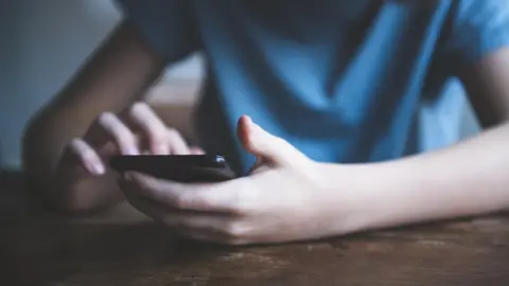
(1) which one is more distant the surface at (79, 6) or the smartphone
Solution: The surface at (79, 6) is farther.
(2) How far off is the surface at (393, 84) from whoever took this picture in metres?
Solution: Roughly 1.068 metres from the viewpoint.
(3) What's the distance from my viewpoint to the surface at (119, 218) in metres?
Solution: About 0.962 metres from the camera.
(4) 2 metres: is the surface at (398, 56) farther than that from the camera? Write 1 for yes and 0 for no.
Solution: 0
(5) From the smartphone located at (176, 166), how far is the surface at (79, 6) in metres?
Solution: approx 0.459 metres
